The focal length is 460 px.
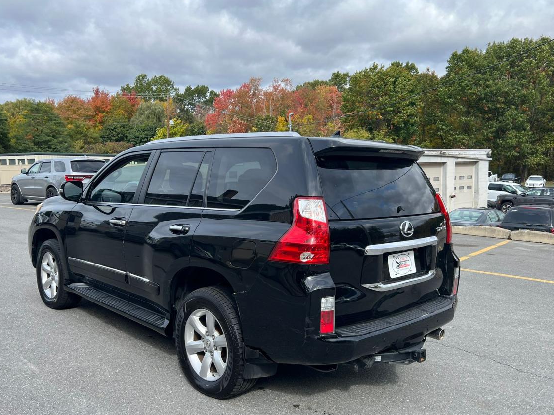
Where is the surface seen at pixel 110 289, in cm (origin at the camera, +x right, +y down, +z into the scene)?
(-160, 80, 447)

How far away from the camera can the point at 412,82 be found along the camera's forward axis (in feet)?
178

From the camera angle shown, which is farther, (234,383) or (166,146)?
(166,146)

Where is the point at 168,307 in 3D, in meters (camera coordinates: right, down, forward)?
(-0.88, 0.81, 3.75)

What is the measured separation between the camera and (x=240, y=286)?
3083 mm

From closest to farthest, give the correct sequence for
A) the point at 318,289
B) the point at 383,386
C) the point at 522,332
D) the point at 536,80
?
1. the point at 318,289
2. the point at 383,386
3. the point at 522,332
4. the point at 536,80

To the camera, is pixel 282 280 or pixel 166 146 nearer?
pixel 282 280

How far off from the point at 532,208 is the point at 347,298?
512 inches

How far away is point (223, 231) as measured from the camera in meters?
3.21

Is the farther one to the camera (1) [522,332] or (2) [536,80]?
(2) [536,80]

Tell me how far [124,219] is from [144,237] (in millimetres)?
399

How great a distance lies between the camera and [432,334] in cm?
359

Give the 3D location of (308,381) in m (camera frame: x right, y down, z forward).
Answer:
(0.25, 1.37, 3.65)

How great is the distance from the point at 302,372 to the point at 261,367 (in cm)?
75

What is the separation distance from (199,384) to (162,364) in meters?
0.66

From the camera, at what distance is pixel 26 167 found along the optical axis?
3161 cm

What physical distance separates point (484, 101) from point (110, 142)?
4917 cm

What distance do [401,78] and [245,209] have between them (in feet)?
178

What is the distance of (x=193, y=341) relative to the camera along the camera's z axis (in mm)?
3478

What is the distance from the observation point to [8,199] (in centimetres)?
2304

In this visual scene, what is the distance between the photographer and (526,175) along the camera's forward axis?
5607 cm

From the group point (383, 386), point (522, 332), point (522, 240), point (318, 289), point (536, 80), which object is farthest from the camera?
point (536, 80)

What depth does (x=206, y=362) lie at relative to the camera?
11.1 ft
